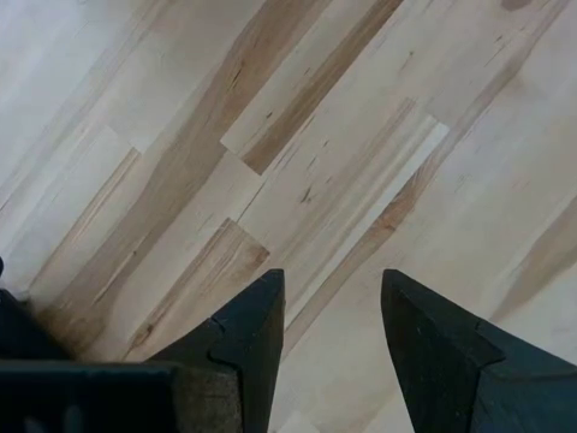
Straight-line distance, the spot at pixel [436, 124] to the spot at pixel [476, 328]? Measure in mm.
Answer: 236
Which is nearest the camera out of the spot at pixel [459, 226] and the spot at pixel [40, 99]?
Answer: spot at pixel [459, 226]
Of the spot at pixel [476, 328] and the spot at pixel [436, 124], which one is farther from the camera?
Answer: spot at pixel [436, 124]
